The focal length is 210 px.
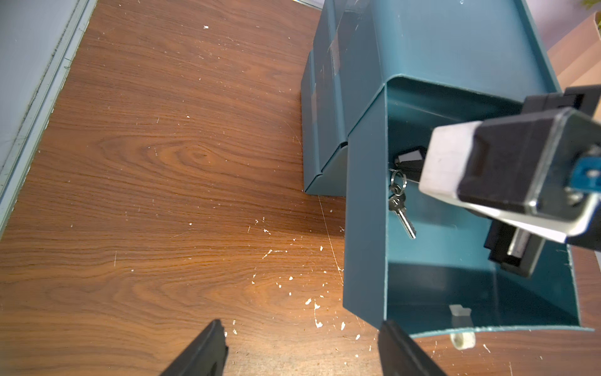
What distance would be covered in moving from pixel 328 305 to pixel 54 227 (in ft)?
1.19

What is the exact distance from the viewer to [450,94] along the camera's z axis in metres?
0.17

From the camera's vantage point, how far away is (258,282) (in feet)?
0.97

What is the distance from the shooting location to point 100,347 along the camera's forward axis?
0.778 feet

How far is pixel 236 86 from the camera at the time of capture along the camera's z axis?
0.37 meters

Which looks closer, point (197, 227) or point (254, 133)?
point (197, 227)

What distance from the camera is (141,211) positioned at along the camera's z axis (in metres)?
0.28

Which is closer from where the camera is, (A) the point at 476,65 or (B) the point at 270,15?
(A) the point at 476,65

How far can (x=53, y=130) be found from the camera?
0.28m

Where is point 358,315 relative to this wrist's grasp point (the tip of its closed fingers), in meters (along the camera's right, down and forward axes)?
(0.041, 0.023, 0.055)

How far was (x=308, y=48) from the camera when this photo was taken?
435mm

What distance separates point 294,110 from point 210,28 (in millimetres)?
206

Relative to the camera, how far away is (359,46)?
0.598 ft

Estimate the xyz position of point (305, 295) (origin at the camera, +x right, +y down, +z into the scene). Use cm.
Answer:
(0.6, 12.5, 30.8)

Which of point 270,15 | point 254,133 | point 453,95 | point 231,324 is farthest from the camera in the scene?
point 270,15

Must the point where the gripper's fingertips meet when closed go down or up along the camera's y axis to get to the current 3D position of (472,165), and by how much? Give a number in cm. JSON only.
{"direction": "up", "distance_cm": 6.4}

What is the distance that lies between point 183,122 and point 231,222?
16.5 centimetres

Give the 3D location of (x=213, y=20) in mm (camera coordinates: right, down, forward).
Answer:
(-163, -317, 390)

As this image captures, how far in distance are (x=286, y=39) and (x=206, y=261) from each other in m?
0.42

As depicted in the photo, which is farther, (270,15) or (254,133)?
(270,15)

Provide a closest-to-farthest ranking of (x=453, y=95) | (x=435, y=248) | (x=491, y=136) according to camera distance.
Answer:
(x=491, y=136), (x=453, y=95), (x=435, y=248)

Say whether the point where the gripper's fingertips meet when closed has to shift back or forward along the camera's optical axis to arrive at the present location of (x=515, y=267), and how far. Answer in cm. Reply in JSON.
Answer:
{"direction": "forward", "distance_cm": 3.6}

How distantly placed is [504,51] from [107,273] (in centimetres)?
47.1

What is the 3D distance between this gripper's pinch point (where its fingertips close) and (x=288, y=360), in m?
0.24

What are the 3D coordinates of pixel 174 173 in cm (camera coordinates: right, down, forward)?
(-18.2, -4.1, 30.4)

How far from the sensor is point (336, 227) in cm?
34.7

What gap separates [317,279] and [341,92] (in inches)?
9.34
